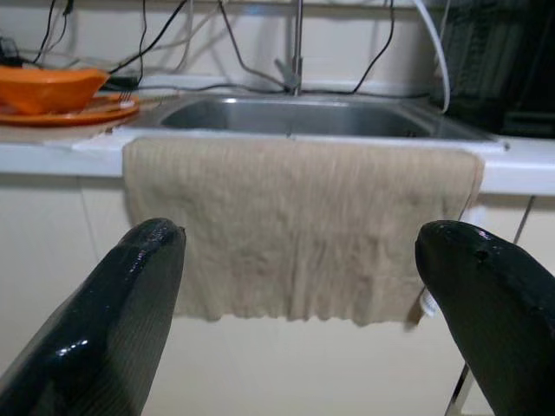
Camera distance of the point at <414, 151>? Looks like 15.6 in.
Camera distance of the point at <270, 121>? Looks like 32.5 in.
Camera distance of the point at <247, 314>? Looks like 20.1 in.
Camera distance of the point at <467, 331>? Looks like 3.1 in.
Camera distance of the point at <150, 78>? Looks like 35.2 in.
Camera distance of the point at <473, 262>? Looks like 3.0 in.
